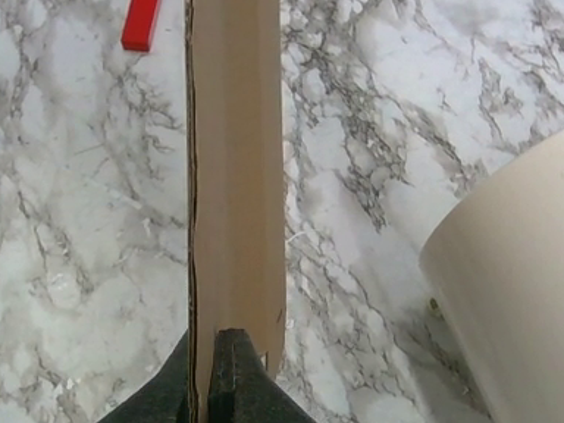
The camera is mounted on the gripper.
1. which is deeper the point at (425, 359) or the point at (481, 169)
The point at (481, 169).
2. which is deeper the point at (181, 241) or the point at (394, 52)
The point at (394, 52).
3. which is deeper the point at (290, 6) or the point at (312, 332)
The point at (290, 6).
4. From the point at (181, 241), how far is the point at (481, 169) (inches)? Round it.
11 inches.
